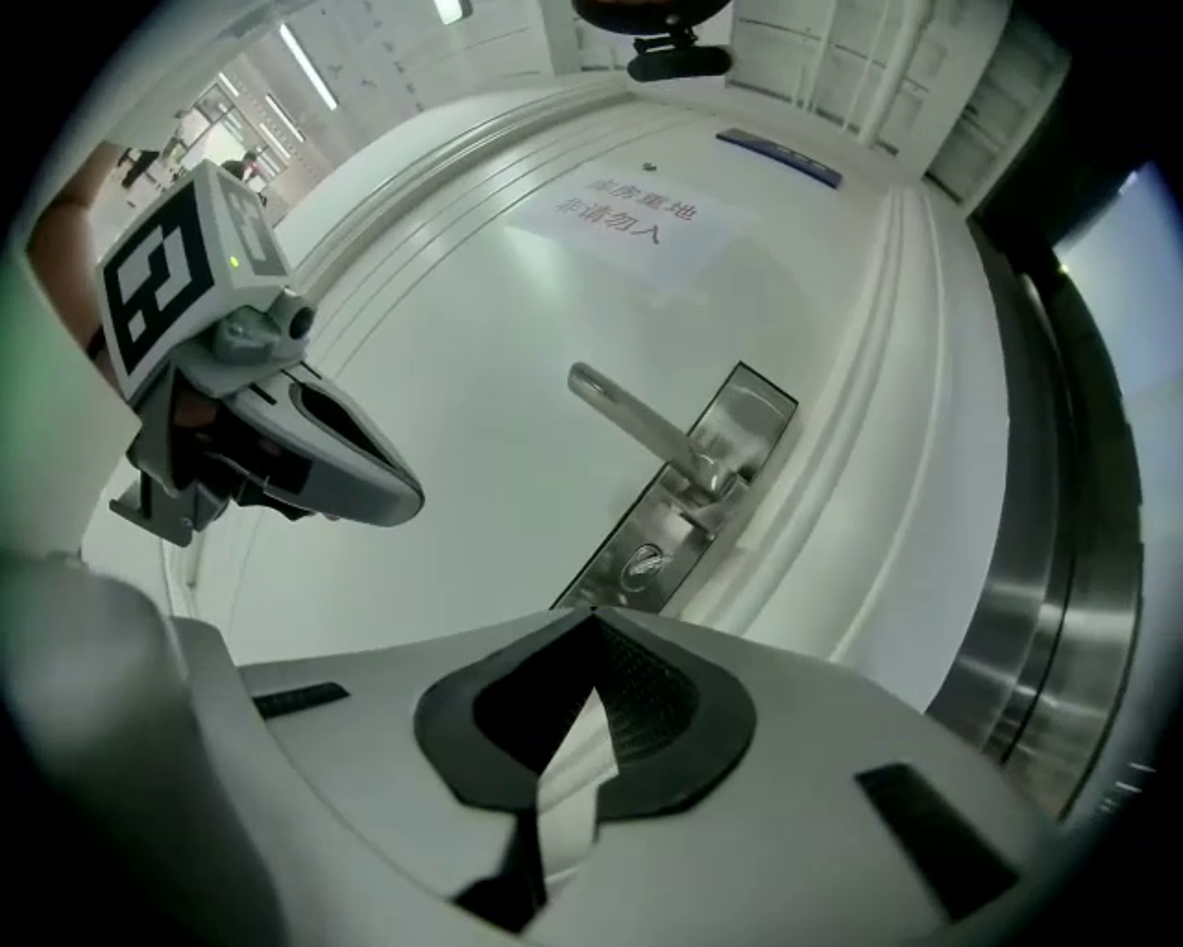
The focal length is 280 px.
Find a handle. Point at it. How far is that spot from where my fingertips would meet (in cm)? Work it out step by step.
Where the fingertips would meet: at (577, 605), depth ≈ 10.7 cm
Handle: at (636, 428), depth ≈ 17.5 cm
Forward = object depth - fingertip depth = 17.5 - 10.7 = 6.8 cm
Right of the fingertips ≈ 3.4 cm
Down from the fingertips ≈ -8.2 cm
Distance = sqrt(forward^2 + right^2 + down^2) = sqrt(6.8^2 + 3.4^2 + (-8.2)^2) = 11.2 cm
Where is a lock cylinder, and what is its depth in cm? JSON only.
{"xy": [644, 563], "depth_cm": 20.7}
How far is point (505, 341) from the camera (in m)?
0.28
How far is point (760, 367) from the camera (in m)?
0.24
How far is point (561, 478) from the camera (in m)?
0.24
